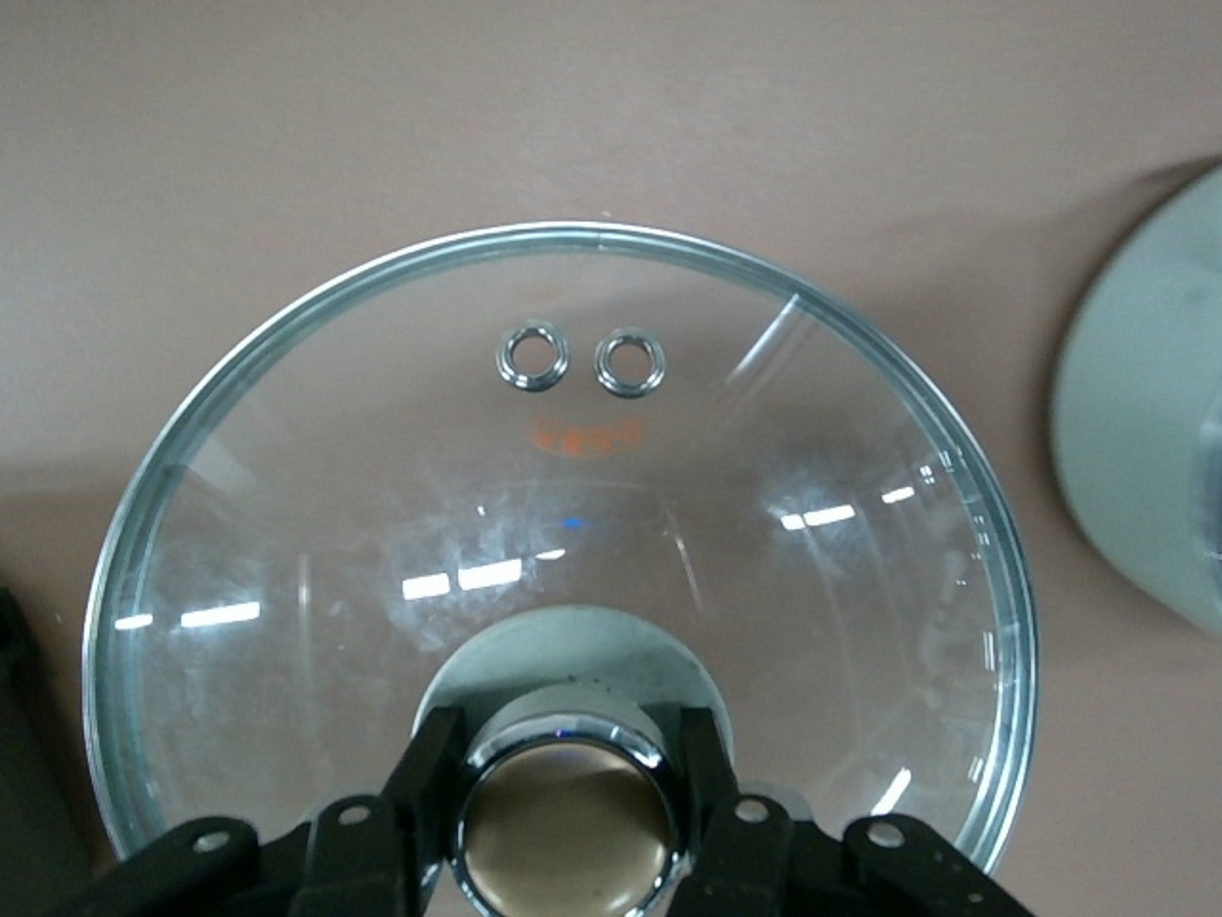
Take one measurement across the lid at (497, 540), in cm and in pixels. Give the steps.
True size: about 21.8 cm
Edge pixels: (109, 534), (1018, 549)
Size in the image = sqrt((1018 - 109)^2 + (549 - 534)^2) = 909 px
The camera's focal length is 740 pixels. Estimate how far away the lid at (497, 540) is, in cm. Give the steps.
Depth = focal length * true size / size in the image = 740 * 21.8 / 909 = 17.7 cm
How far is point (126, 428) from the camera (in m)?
0.438
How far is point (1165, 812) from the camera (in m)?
0.463
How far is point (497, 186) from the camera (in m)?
0.385
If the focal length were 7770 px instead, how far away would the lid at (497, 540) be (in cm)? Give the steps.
Depth = focal length * true size / size in the image = 7770 * 21.8 / 909 = 186.3 cm
